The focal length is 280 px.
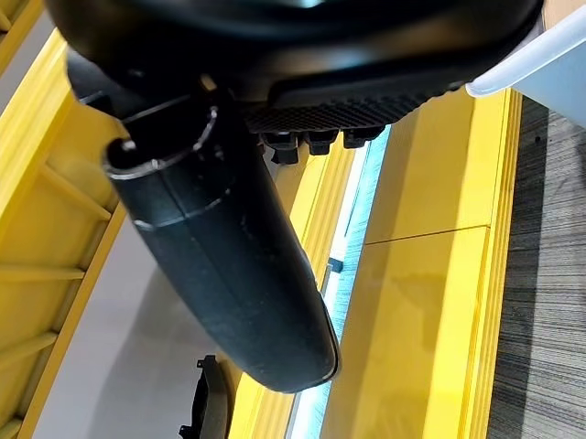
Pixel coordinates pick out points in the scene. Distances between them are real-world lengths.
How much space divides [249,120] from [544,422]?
2.541 feet

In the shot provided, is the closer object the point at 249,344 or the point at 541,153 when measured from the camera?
the point at 249,344

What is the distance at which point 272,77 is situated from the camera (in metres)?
0.055

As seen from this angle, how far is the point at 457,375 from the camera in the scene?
49.2 centimetres

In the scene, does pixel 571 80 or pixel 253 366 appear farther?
pixel 571 80

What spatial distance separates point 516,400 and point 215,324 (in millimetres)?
775

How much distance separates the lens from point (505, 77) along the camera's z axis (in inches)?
11.83

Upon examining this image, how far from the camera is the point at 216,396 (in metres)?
0.451

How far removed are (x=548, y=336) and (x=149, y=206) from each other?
788 mm

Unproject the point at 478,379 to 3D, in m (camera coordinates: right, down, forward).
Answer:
(0.311, 0.256, 0.457)

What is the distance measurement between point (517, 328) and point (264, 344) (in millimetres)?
772

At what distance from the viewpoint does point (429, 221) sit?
69.7 centimetres

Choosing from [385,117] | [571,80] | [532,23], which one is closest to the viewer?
[532,23]

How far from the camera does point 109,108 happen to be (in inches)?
2.02

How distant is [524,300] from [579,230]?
0.183 m

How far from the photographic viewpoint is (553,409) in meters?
0.508

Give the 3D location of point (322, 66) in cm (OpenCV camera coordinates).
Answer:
(0.6, -3.0, 5.3)

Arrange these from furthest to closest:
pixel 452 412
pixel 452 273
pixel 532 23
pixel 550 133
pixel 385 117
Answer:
pixel 550 133 → pixel 452 273 → pixel 452 412 → pixel 385 117 → pixel 532 23

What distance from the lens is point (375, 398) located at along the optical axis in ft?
2.153

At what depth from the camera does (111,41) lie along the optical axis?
44mm

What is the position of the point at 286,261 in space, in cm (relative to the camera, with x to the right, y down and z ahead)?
(-0.1, 0.9, 7.0)

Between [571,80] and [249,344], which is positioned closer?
[249,344]

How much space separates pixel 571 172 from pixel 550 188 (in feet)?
0.165
